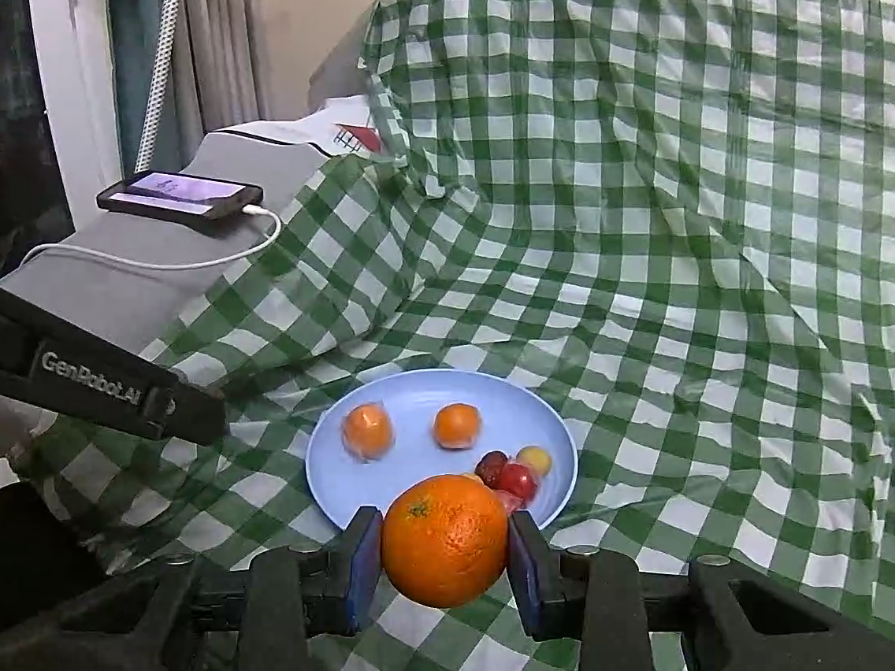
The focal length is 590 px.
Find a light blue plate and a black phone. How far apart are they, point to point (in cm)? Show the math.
Light blue plate: pixel (518, 417), depth ≈ 47.5 cm
Black phone: pixel (190, 200), depth ≈ 46.8 cm
Difference in the image plane ≈ 34.0 cm
Depth difference = 47.5 − 46.8 = 0.7 cm
Straight-line distance = √(difference in the image plane² + depth difference²) = √(34.0² + 0.7²) = 34.0 cm
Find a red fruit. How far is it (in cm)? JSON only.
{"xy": [518, 477], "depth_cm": 40.1}
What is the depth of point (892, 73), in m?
0.493
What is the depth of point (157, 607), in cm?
7.3
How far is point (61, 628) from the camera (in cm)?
6.3
